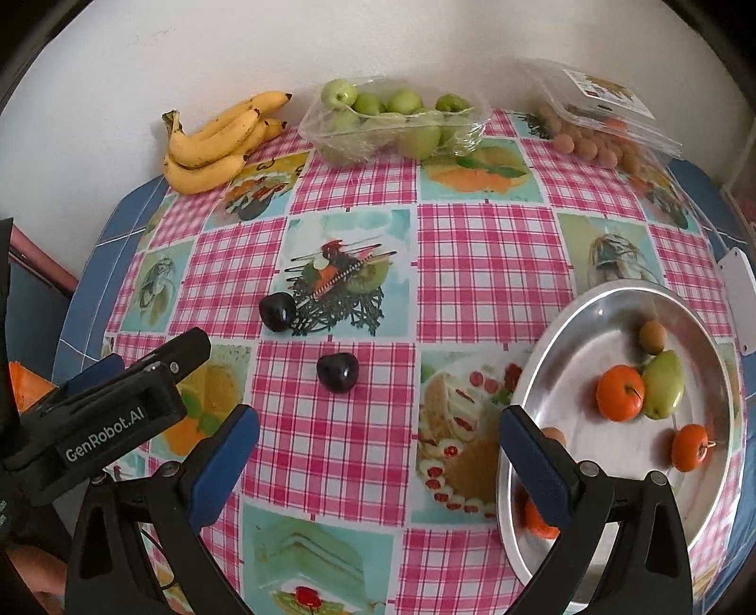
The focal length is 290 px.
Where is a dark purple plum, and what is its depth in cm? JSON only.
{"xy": [337, 372], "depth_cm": 17.8}
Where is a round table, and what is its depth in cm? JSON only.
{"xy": [492, 265], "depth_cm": 20.5}
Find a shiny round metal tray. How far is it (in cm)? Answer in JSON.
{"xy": [614, 303], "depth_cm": 15.2}
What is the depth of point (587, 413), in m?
0.15
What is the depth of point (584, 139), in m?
0.22
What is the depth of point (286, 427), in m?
0.19
